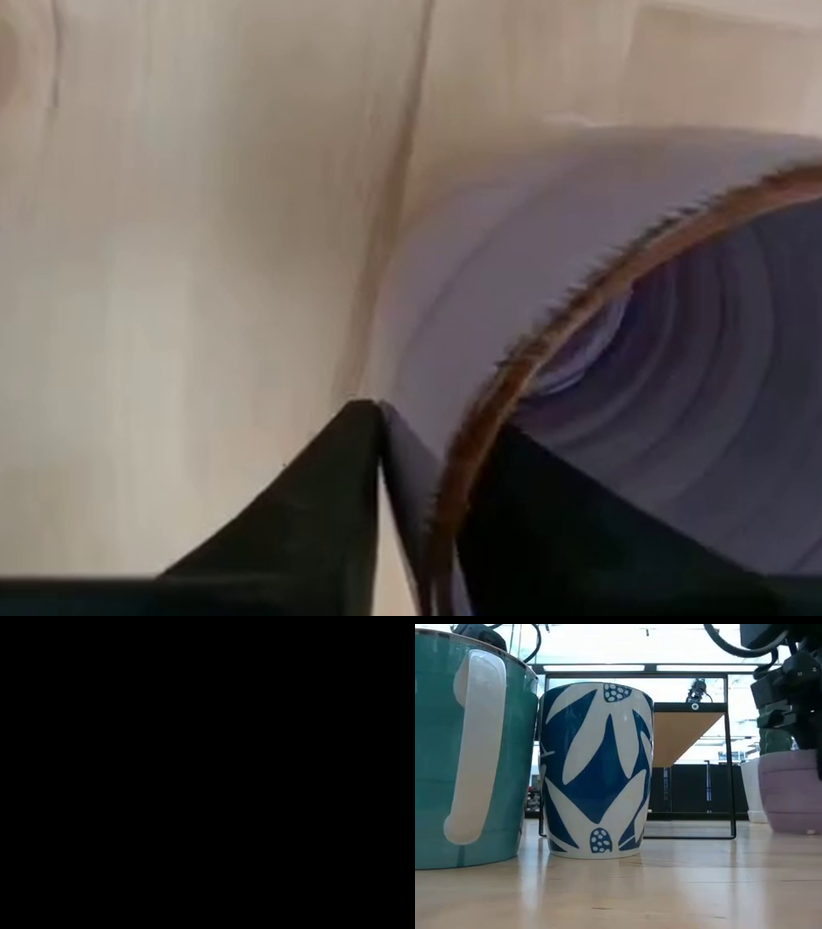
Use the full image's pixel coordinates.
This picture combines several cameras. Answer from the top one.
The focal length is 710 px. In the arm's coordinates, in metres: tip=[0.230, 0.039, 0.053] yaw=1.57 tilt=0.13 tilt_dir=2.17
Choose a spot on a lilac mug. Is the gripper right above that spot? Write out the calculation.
Lilac mug: at (752, 377)
Where the gripper would land: (366, 300)
Gap right in the image ≈ 0.068 m
Gap up in the image ≈ -0.002 m
Image right, in the arm's axes = (cos(yaw), sin(yaw)) = (cos(1.57), sin(1.57)) = (0.001, 1.000)
Image up, in the arm's axes = (-sin(yaw), cos(yaw)) = (-1.000, 0.001)
Move = gap right × image right + gap up × image up = 0.068 × (0.001, 1.000) + (-0.002) × (-1.000, 0.001) = (0.002, 0.068) m
Target = tip + move = (0.230, 0.039) + (0.002, 0.068) = (0.232, 0.107) m
Length of the move = √(0.002² + 0.068²) = 0.068 m
Lined up (within 0.02 m)? 0.068 ≥ 0.02, so no
